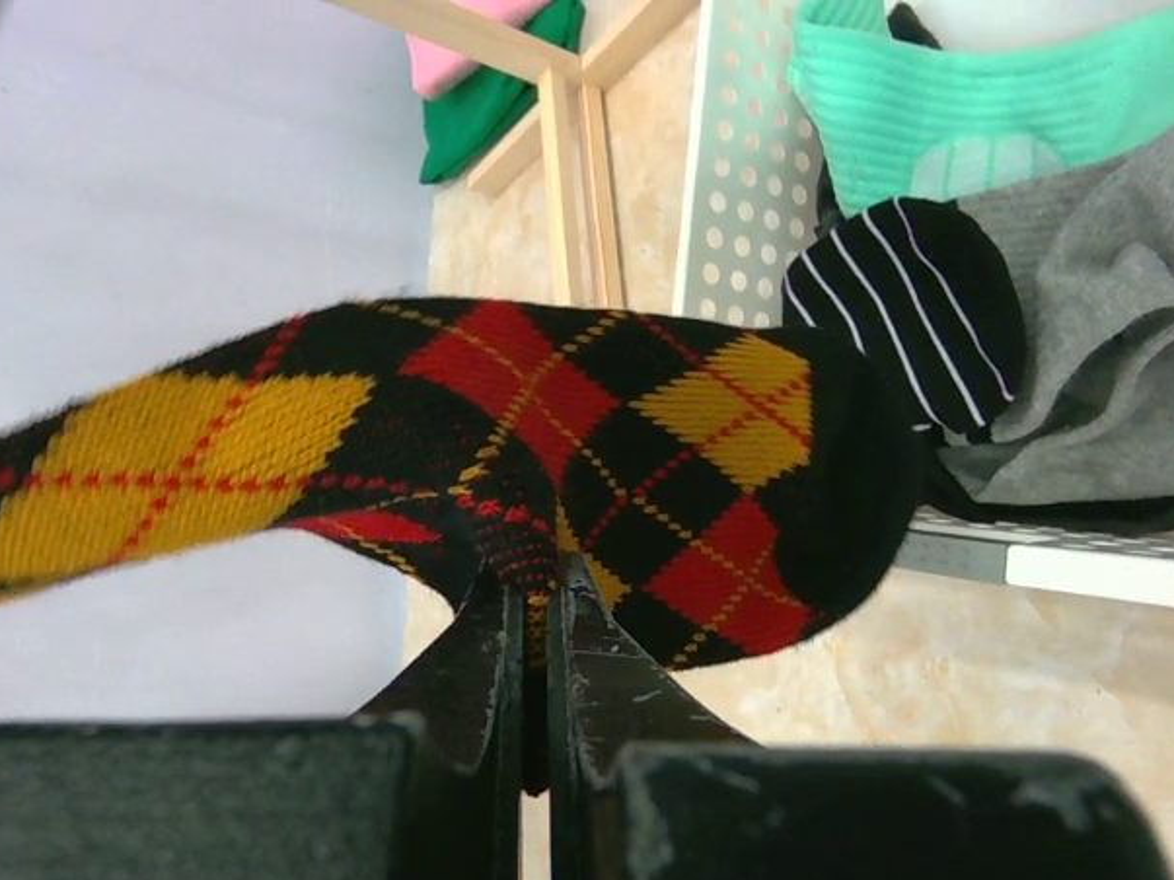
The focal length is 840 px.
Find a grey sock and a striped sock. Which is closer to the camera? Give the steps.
Grey sock: at (1155, 242), depth ≈ 21.6 cm
Striped sock: at (896, 283), depth ≈ 26.3 cm
Depths: 21.6 < 26.3
Closer to the camera: grey sock
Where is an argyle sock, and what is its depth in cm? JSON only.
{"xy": [690, 448], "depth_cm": 14.8}
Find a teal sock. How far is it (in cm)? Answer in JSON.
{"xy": [949, 125], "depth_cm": 28.1}
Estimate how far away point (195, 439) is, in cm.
11.1
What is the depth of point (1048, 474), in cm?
25.9
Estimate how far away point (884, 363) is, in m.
0.270
